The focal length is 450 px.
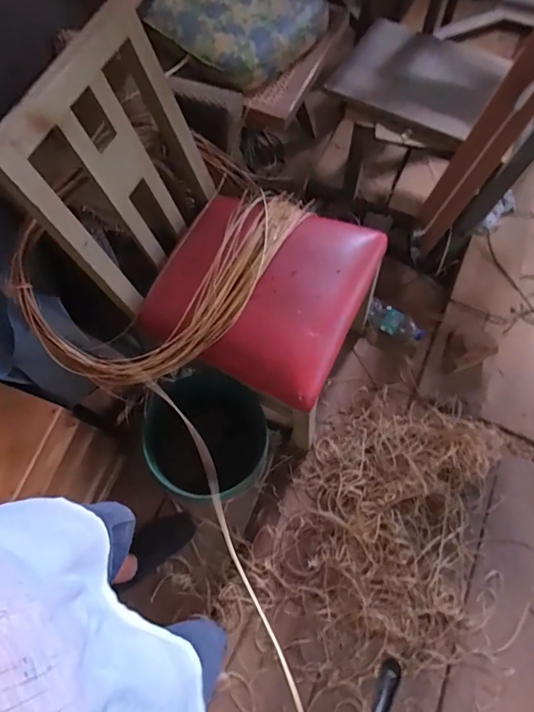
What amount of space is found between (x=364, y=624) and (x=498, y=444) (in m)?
0.630

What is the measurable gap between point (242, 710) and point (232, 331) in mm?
925

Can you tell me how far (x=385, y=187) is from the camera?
169.3cm

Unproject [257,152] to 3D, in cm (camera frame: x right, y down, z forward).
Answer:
(-3.7, -73.0, 164.4)

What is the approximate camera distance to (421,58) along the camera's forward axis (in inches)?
54.83

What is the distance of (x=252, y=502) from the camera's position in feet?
4.104

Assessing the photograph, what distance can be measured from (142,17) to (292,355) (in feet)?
3.462

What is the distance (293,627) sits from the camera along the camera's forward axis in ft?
3.671

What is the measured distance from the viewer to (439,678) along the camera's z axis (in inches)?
43.25

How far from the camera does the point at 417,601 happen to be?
1.162m

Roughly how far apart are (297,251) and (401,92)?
668mm

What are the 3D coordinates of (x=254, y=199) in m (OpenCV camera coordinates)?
(-0.032, -0.380, 1.112)

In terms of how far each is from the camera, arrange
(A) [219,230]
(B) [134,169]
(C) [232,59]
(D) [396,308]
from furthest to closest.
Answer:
(D) [396,308]
(C) [232,59]
(A) [219,230]
(B) [134,169]

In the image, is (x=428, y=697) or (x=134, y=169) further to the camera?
(x=428, y=697)

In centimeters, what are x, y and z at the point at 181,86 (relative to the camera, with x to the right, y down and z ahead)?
(-22.9, -71.3, 121.6)

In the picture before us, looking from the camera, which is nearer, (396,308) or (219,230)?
(219,230)

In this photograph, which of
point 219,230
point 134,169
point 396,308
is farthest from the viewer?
point 396,308

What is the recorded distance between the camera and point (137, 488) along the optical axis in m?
1.209

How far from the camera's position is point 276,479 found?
1.276 metres

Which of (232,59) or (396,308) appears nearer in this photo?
(232,59)

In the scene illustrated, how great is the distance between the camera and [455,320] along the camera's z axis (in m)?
1.423

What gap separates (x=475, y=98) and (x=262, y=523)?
1329 mm

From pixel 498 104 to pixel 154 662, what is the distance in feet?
4.246
